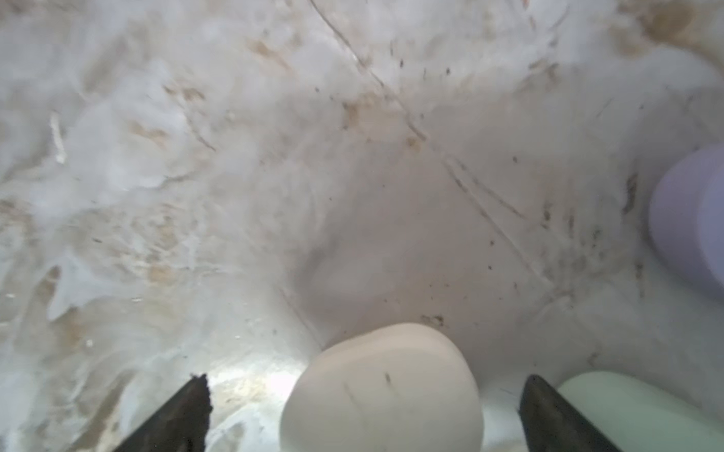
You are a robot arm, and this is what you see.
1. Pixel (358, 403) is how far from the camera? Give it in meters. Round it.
0.10
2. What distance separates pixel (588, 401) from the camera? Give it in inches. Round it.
4
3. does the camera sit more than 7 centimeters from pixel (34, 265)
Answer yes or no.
yes
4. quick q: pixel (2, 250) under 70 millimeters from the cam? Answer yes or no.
no
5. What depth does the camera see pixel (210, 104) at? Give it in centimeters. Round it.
12
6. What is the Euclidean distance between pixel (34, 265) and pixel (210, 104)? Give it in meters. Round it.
0.10
